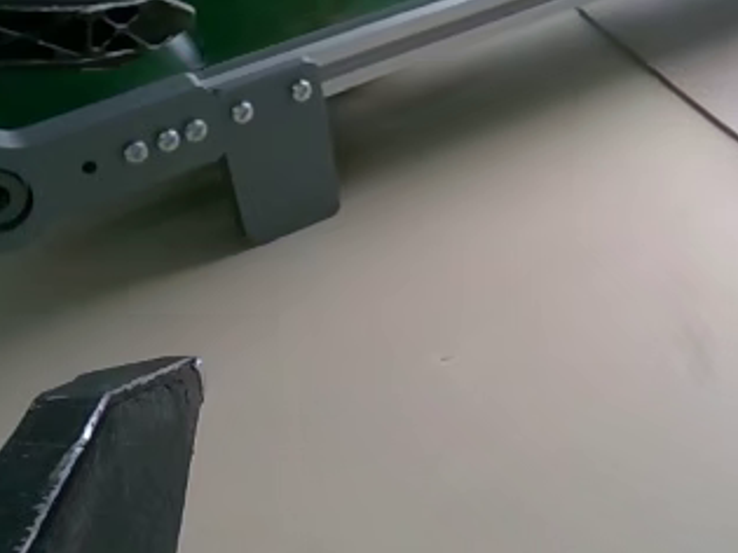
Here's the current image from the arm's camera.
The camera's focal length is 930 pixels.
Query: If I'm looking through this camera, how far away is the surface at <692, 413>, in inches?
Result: Somewhere near 10.4 inches.
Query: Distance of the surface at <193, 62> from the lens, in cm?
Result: Roughly 32.3 centimetres.
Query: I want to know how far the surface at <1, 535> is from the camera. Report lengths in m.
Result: Somewhere near 0.062 metres.
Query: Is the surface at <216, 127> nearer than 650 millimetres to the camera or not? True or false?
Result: True.
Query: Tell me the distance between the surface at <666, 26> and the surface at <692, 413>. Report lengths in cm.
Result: Around 24.7 centimetres.
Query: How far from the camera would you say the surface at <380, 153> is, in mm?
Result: I'd estimate 389 millimetres.
